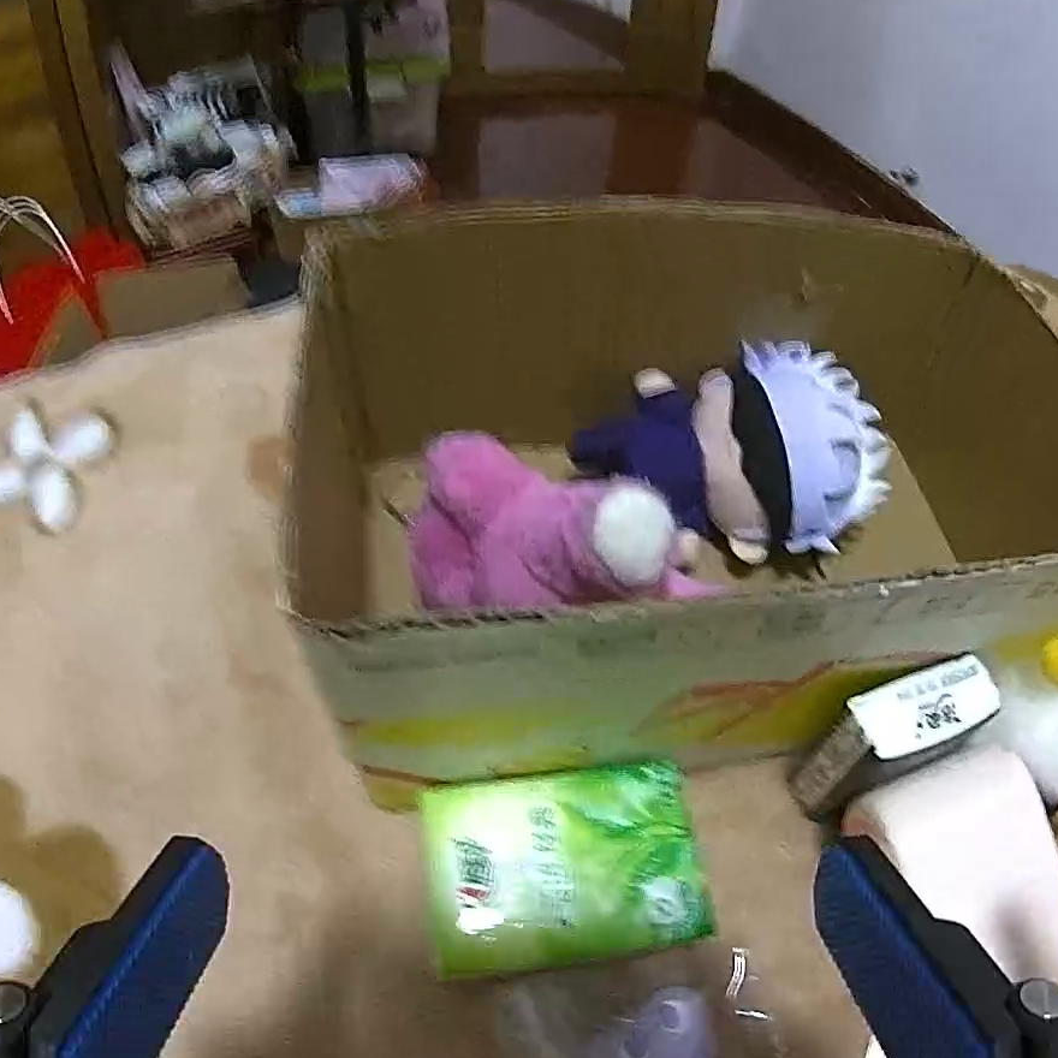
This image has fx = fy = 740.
Hey, how wide's the green pack?
74 millimetres
How far from the camera would you say the green pack is?
189 millimetres
